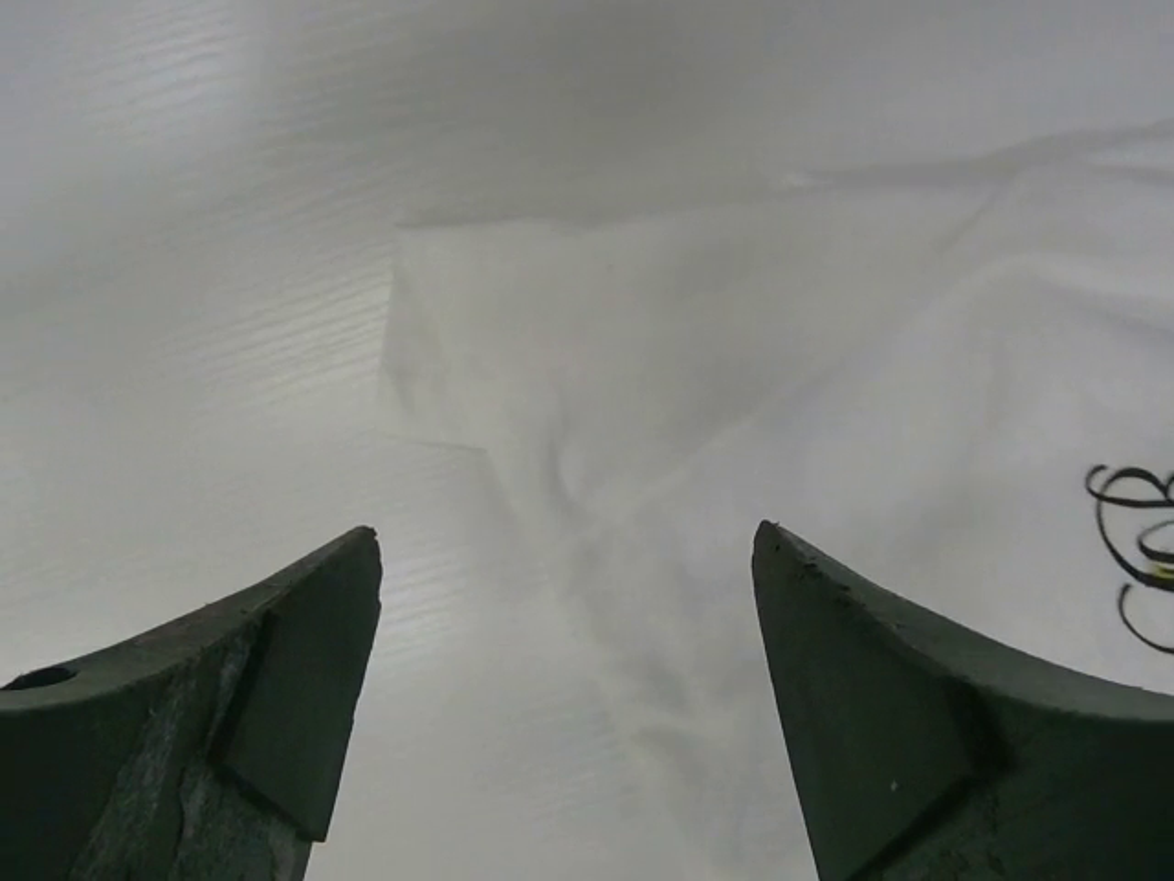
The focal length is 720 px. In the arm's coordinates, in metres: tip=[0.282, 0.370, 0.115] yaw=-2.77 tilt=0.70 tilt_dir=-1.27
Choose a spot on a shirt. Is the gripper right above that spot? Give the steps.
Shirt: pixel (771, 459)
Where the gripper would land: (554, 455)
Gap right in the image ≈ 0.076 m
Gap up in the image ≈ -0.002 m
Image right, in the arm's axes = (cos(yaw), sin(yaw)) = (cos(-2.77), sin(-2.77)) = (-0.932, -0.363)
Image up, in the arm's axes = (-sin(yaw), cos(yaw)) = (0.363, -0.932)
Move = gap right × image right + gap up × image up = 0.076 × (-0.932, -0.363) + (-0.002) × (0.363, -0.932) = (-0.072, -0.026) m
Target = tip + move = (0.282, 0.370) + (-0.072, -0.026) = (0.210, 0.344) m
Length of the move = √((-0.072)² + (-0.026)²) = 0.077 m
Lined up (within 0.02 m)? 0.077 ≥ 0.02, so no
